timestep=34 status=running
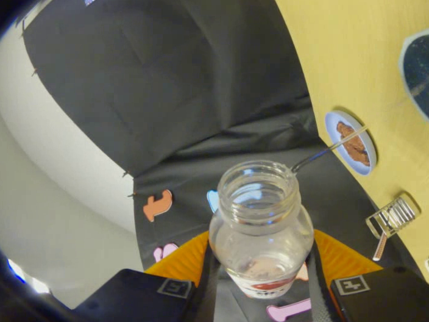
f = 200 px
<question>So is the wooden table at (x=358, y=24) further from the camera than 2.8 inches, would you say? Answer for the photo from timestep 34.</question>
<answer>yep</answer>
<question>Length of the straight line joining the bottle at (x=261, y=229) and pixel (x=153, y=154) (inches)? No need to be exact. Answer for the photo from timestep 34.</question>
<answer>approx. 55 inches</answer>
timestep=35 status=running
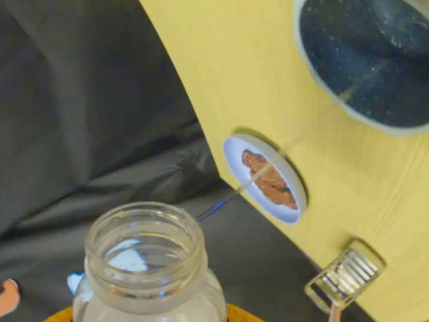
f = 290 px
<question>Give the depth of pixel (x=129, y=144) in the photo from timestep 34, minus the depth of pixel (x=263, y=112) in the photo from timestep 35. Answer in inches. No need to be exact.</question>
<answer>37 inches</answer>
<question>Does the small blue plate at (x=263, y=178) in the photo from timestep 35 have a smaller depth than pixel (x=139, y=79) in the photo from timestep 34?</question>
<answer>yep</answer>
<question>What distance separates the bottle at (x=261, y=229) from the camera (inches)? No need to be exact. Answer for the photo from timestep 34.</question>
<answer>approx. 3 inches</answer>
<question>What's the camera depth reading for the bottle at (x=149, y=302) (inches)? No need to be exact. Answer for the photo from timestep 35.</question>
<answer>approx. 3 inches</answer>
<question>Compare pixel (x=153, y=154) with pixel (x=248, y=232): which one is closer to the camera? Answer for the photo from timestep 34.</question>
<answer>pixel (x=248, y=232)</answer>
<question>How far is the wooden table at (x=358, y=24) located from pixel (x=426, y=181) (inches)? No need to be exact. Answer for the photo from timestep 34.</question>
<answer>approx. 12 inches</answer>
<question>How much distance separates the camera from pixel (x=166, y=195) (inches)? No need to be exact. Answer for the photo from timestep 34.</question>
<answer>approx. 50 inches</answer>
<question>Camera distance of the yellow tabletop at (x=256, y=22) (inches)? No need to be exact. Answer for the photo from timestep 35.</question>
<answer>approx. 11 inches</answer>
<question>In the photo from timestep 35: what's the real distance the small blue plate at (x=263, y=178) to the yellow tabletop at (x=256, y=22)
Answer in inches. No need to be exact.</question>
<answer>approx. 13 inches</answer>
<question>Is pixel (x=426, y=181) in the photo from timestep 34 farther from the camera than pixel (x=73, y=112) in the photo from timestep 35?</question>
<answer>nope</answer>
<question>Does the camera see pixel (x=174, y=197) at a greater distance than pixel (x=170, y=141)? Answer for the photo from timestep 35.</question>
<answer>nope</answer>
